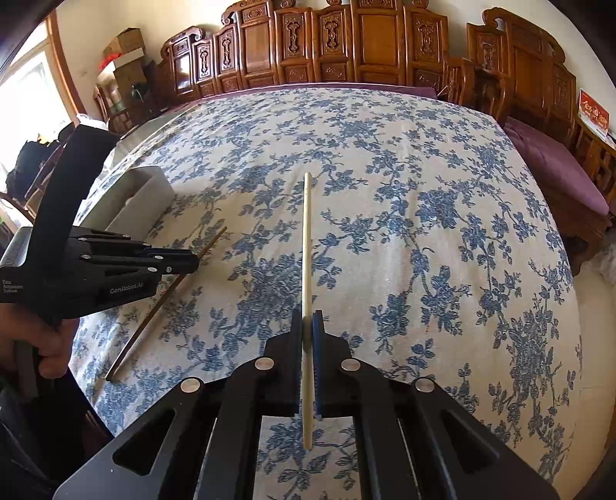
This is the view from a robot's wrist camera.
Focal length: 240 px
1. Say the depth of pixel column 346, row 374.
7.5 cm, roughly.
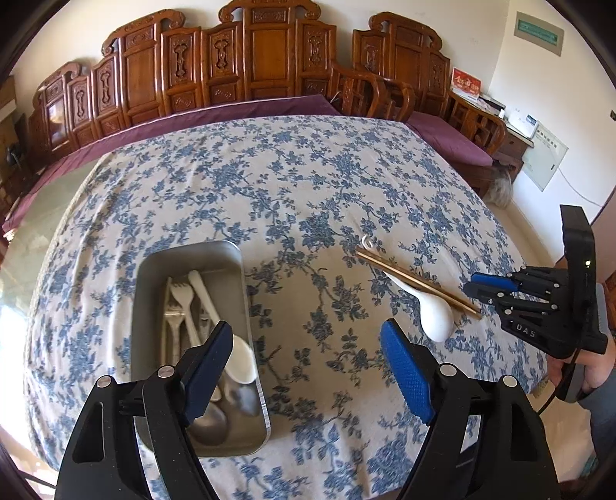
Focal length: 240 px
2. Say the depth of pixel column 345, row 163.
44.8 cm, roughly.
